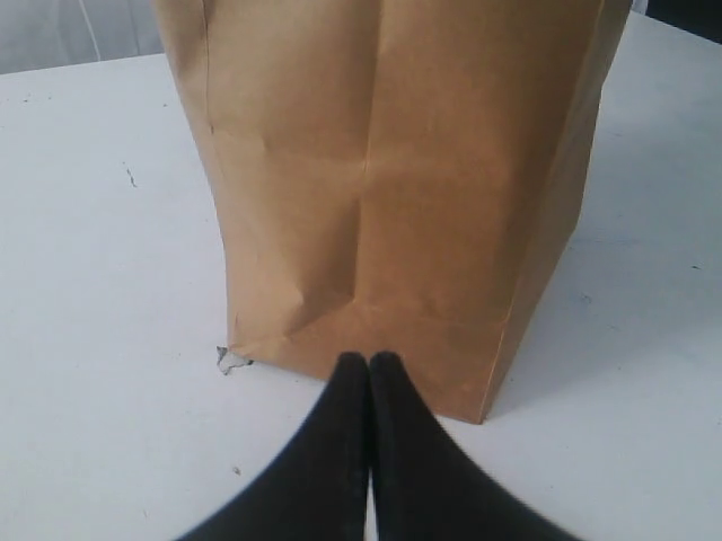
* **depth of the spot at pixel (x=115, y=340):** 33.3 cm
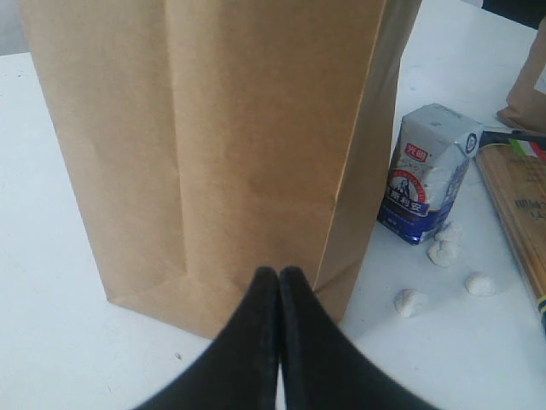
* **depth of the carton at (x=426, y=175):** 30.4 cm
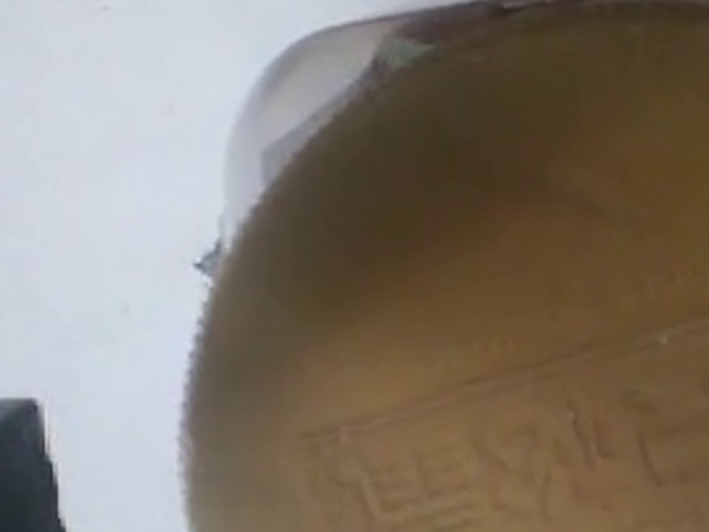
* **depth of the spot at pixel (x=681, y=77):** 10.9 cm
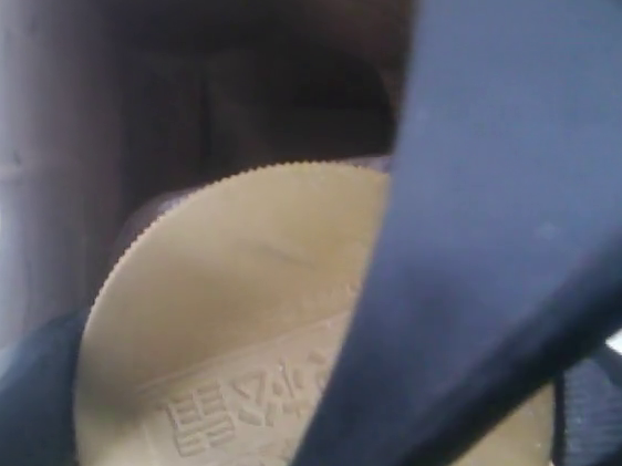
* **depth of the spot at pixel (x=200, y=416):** 9.5 cm
